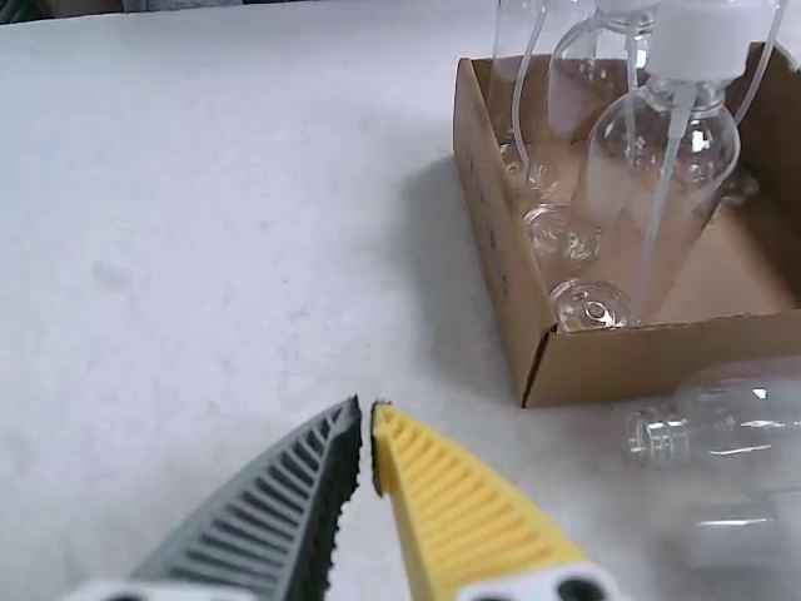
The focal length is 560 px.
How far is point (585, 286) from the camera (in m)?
0.230
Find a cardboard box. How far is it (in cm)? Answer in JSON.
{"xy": [755, 293], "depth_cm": 23.7}
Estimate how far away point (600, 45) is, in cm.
19.2
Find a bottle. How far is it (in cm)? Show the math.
Pixel: (646, 199)
Edges: (589, 144), (720, 184)
Size in pixels = √((720 − 589)² + (184 − 144)²) = 137 px
Real size ≈ 3.9 cm
Depth = focal length × real size ÷ size in pixels = 560 × 3.9 ÷ 137 = 15.9 cm
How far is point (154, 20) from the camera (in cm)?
37.1
